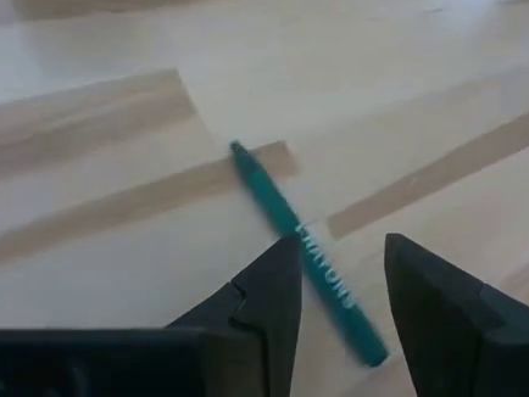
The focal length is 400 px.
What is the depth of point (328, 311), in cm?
13.2
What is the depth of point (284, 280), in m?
0.077
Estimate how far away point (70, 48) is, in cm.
14.5
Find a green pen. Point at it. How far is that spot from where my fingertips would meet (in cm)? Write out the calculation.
Where the fingertips would meet: pixel (344, 248), depth ≈ 10.9 cm
Green pen: pixel (361, 336), depth ≈ 13.0 cm
Forward = object depth - fingertip depth = 13.0 - 10.9 = 2.1 cm
Right of the fingertips ≈ 0.8 cm
Down from the fingertips ≈ 3.3 cm
Straight-line distance = √(forward² + right² + down²) = √(2.1² + 0.8² + 3.3²) = 4.0 cm
